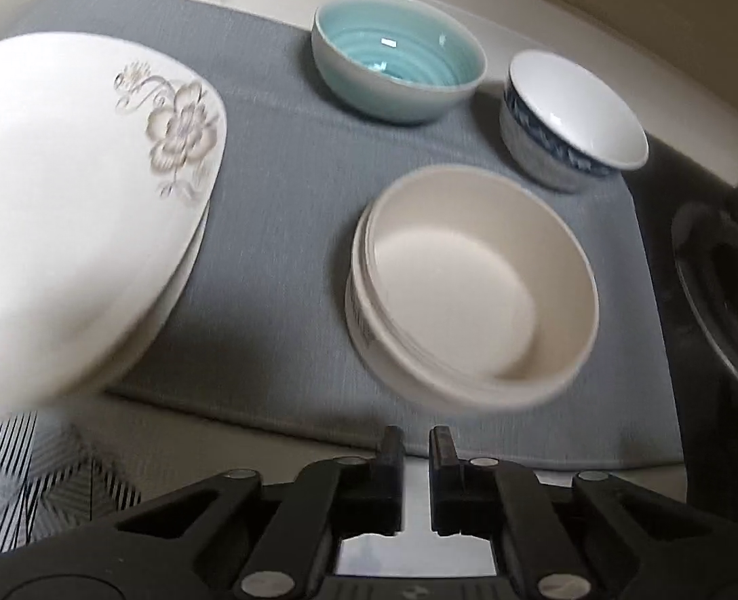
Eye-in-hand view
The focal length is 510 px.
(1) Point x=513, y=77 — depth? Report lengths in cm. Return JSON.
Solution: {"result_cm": 29.8}
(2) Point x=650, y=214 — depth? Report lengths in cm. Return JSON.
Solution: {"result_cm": 37.1}
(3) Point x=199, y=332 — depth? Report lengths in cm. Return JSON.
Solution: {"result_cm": 22.7}
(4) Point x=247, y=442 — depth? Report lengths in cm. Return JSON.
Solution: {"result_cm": 21.0}
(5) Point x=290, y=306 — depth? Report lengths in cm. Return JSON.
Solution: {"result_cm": 24.7}
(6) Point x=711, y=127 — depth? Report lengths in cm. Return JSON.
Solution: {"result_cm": 48.3}
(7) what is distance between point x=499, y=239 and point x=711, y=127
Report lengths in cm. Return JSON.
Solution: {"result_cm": 44.1}
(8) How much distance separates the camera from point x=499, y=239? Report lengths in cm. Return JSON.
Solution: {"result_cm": 27.2}
